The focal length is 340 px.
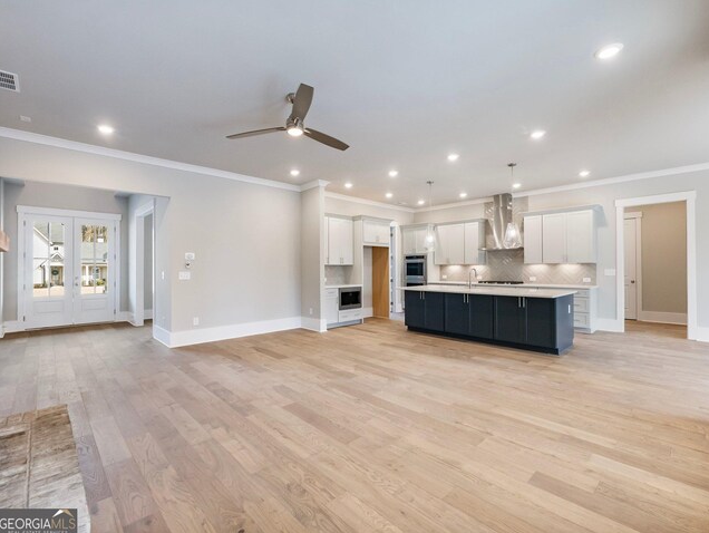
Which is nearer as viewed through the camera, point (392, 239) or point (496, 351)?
point (496, 351)

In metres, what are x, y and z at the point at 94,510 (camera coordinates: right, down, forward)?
(-1.42, 1.33, 1.83)

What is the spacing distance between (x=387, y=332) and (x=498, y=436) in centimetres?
411

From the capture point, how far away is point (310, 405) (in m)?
3.21

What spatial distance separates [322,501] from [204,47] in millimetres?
3332

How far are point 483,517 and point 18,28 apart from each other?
4.42 metres

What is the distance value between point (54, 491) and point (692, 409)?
14.8 feet

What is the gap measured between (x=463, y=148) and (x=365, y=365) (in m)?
3.40

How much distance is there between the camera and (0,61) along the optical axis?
9.26ft

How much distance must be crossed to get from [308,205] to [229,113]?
11.0 ft

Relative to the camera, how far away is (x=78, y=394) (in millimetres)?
3527

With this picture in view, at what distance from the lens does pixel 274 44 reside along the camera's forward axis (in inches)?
103

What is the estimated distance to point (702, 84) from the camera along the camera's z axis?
3.23m

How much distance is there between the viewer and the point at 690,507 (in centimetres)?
184

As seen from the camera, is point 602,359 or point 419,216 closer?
point 602,359

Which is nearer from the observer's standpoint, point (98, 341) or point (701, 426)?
point (701, 426)

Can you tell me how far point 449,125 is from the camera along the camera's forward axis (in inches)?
162

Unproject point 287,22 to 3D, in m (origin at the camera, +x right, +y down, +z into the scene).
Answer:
(-0.48, -1.74, 2.40)

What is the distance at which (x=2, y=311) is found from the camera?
262 inches

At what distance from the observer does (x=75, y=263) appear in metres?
7.55

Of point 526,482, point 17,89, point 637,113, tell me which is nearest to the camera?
point 526,482

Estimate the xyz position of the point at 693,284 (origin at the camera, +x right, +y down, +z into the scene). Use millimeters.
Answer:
(5859, 317, 5793)

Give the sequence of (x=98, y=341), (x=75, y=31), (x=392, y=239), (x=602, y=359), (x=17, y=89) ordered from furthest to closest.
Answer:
1. (x=392, y=239)
2. (x=98, y=341)
3. (x=602, y=359)
4. (x=17, y=89)
5. (x=75, y=31)
